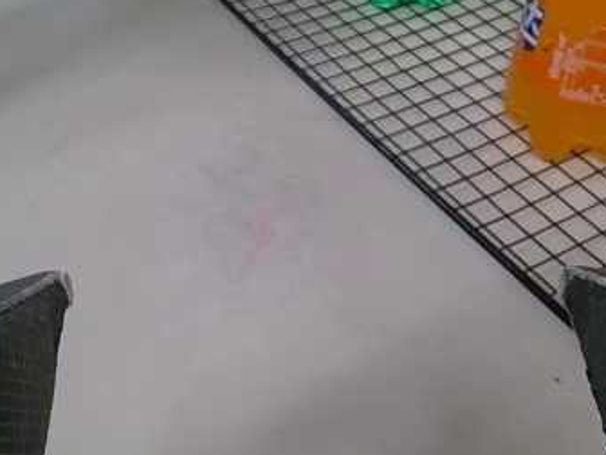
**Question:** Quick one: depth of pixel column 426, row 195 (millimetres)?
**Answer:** 288 mm

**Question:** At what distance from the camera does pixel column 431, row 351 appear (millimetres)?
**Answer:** 236 mm

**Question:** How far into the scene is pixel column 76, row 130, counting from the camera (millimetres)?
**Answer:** 317 mm

